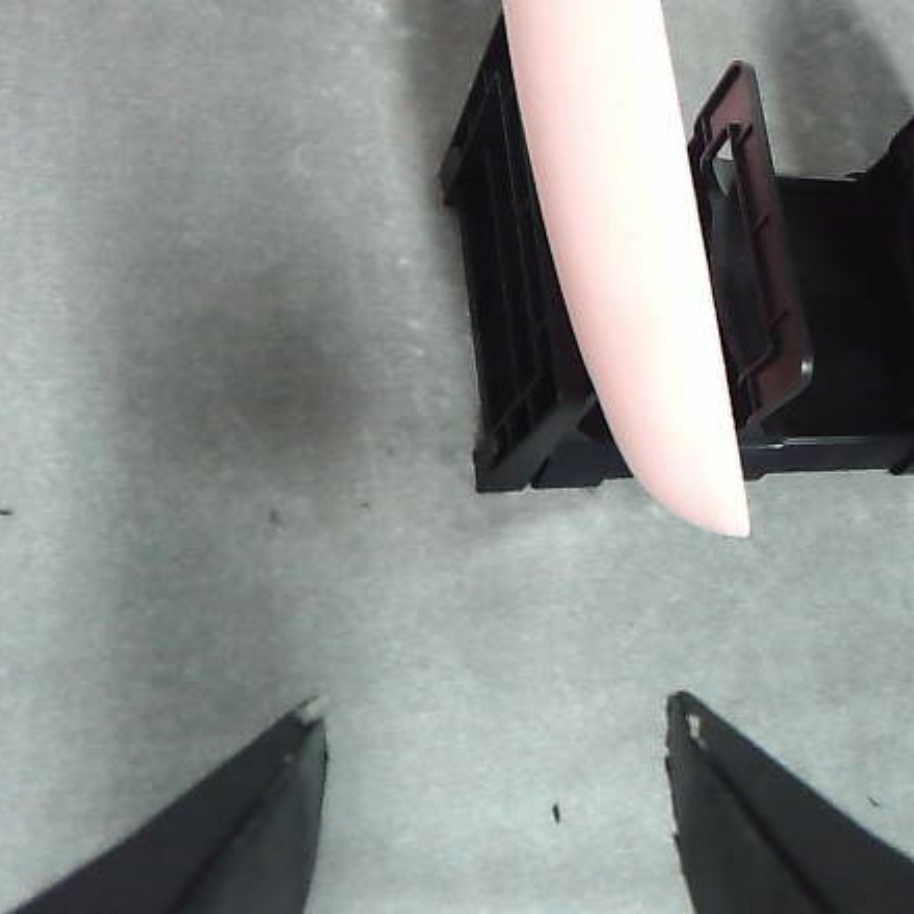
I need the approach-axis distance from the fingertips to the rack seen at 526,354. 0.163 m
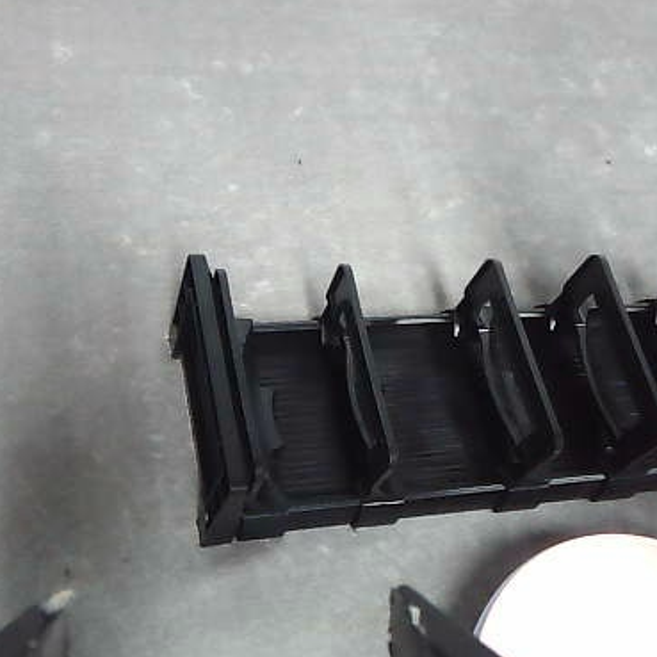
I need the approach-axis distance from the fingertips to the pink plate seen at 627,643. 0.248 m
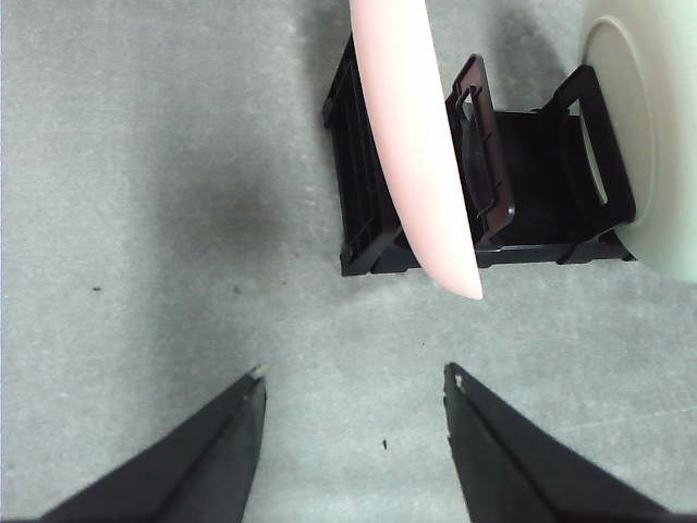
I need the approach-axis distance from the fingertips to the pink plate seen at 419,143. 0.072 m
